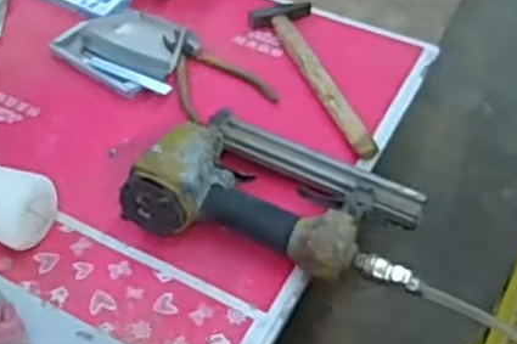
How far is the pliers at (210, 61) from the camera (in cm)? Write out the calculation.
Edges: (179, 35), (278, 102)
Actual size across the line of sight ≈ 13.1 cm
Apparent size = sqrt((278 - 179)^2 + (102 - 35)^2) = 120 px
Focal length ≈ 770 px
Distance from the camera = focal length * actual size / apparent size = 770 * 13.1 / 120 = 84.1 cm
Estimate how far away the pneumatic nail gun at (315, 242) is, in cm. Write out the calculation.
Edges: (174, 126), (413, 227)
Actual size across the line of sight ≈ 22.9 cm
Apparent size = sqrt((413 - 174)^2 + (227 - 126)^2) = 259 px
Distance from the camera = focal length * actual size / apparent size = 770 * 22.9 / 259 = 68.1 cm
